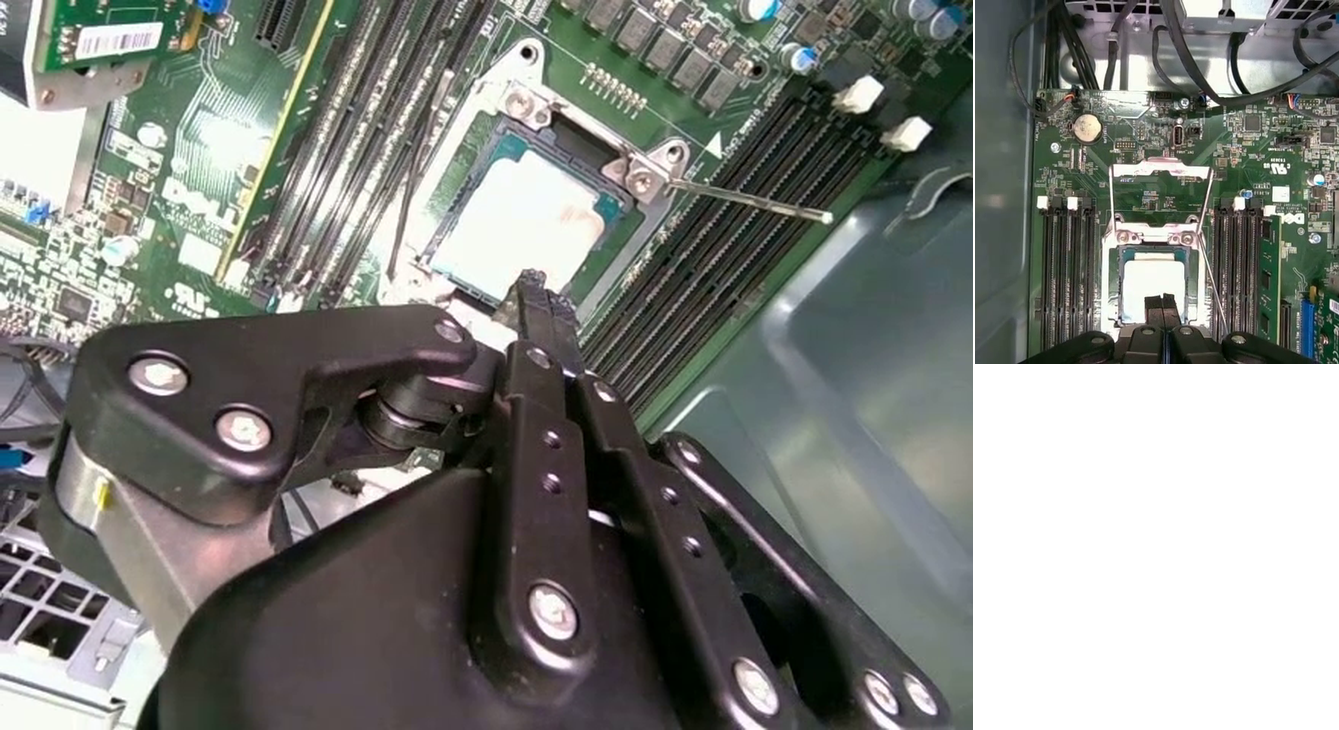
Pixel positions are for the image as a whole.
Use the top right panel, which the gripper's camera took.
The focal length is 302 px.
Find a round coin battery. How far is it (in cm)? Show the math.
Position in the image: (1086, 129)
Edge pixels: (1075, 137), (1100, 120)
Size in pixels = √((1100 − 1075)² + (137 − 120)²) = 30 px
Actual size ≈ 2.1 cm
Depth = focal length × actual size / size in pixels = 302 × 2.1 / 30 = 21.1 cm
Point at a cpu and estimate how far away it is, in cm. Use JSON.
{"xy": [1152, 286], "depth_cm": 21.1}
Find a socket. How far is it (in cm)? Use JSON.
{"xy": [1116, 259], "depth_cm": 22.0}
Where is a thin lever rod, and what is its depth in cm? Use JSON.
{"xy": [1211, 274], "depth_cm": 21.9}
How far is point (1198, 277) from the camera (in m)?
0.22
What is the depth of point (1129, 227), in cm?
21.4
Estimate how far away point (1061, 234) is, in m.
0.22
